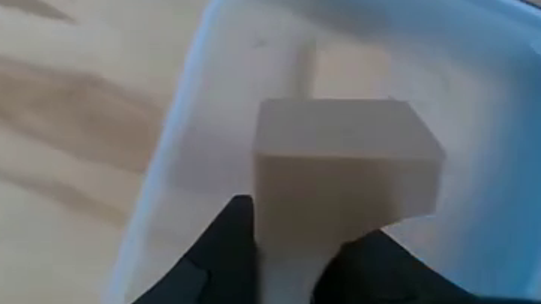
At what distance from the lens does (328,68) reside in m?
0.206

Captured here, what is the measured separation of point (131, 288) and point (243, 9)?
0.409ft

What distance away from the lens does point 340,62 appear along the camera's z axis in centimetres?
20.7

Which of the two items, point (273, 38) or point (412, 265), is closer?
point (412, 265)

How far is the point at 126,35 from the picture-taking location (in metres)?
0.191

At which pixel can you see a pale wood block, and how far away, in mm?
(349, 168), 79 mm

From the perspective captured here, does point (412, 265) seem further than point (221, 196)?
No

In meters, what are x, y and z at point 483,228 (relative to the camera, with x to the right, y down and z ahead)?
(0.091, 0.033, 0.219)

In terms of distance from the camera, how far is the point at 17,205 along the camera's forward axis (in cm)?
18.6

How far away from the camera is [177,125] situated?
0.648 feet

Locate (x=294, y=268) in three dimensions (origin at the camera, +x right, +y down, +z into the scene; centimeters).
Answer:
(0.4, 2.0, 8.6)

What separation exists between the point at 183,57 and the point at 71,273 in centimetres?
10.0

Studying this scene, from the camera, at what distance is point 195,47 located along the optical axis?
0.637ft

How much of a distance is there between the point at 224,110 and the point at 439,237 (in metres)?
0.108

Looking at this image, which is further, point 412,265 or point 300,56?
point 300,56

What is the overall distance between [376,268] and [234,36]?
14.7 centimetres

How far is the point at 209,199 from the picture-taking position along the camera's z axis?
202 millimetres

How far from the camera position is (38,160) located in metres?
0.186
